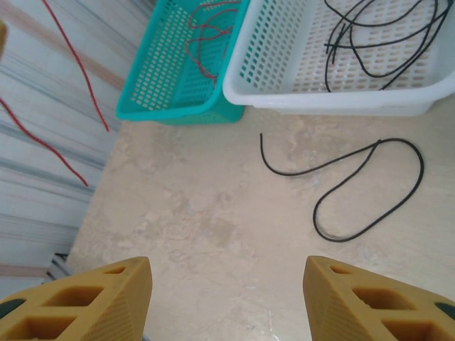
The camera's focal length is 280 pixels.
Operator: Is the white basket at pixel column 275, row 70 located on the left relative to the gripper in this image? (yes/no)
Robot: No.
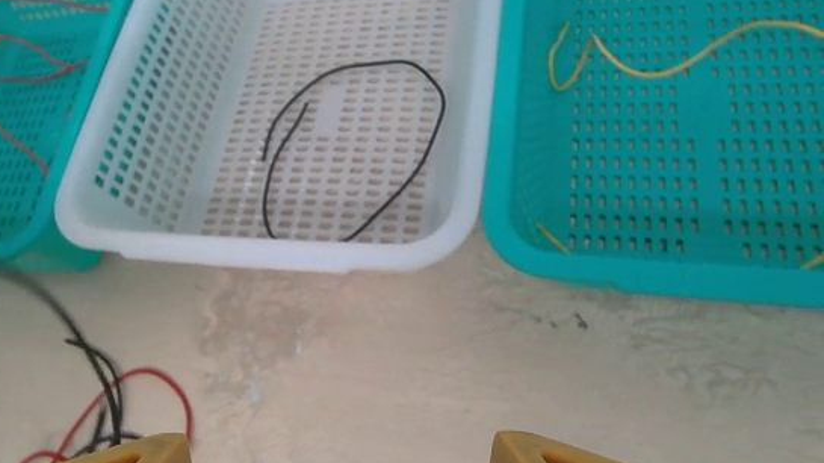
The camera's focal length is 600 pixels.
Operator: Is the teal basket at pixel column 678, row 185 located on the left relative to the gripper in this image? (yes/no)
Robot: No.
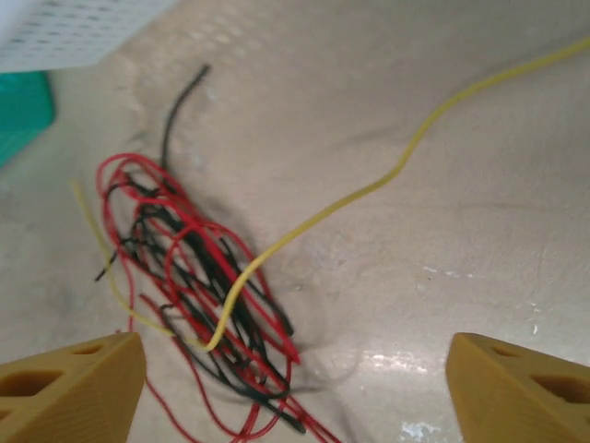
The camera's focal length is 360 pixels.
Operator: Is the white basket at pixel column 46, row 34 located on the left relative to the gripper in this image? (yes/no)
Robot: Yes.
